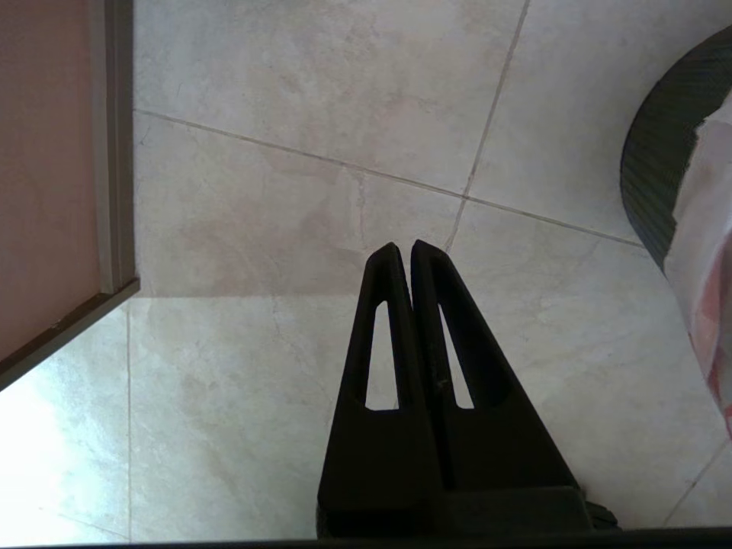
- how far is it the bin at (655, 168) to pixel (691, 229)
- 7.0 inches
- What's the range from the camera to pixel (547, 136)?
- 15.3 inches
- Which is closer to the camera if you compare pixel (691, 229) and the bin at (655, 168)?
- Pixel (691, 229)
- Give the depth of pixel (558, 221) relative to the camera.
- 16.2 inches
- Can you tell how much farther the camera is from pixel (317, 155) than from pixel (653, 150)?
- 4.1 inches
